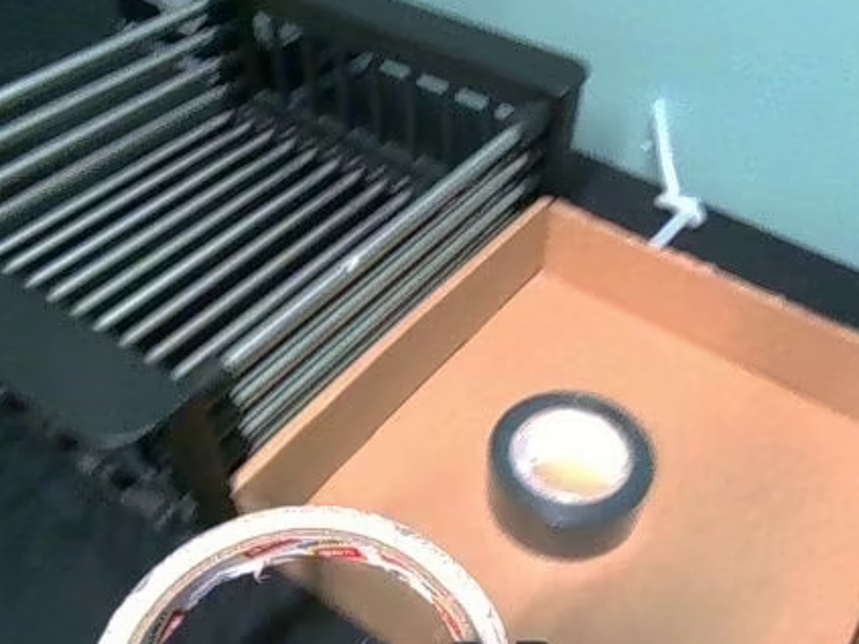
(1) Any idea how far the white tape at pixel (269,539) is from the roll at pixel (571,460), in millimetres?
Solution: roughly 130 millimetres
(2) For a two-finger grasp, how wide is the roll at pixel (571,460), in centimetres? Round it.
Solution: roughly 6 centimetres
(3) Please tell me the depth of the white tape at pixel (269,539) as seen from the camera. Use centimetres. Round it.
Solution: roughly 19 centimetres
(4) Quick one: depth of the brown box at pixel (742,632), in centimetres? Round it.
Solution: roughly 27 centimetres
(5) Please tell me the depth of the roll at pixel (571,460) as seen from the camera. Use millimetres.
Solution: roughly 287 millimetres
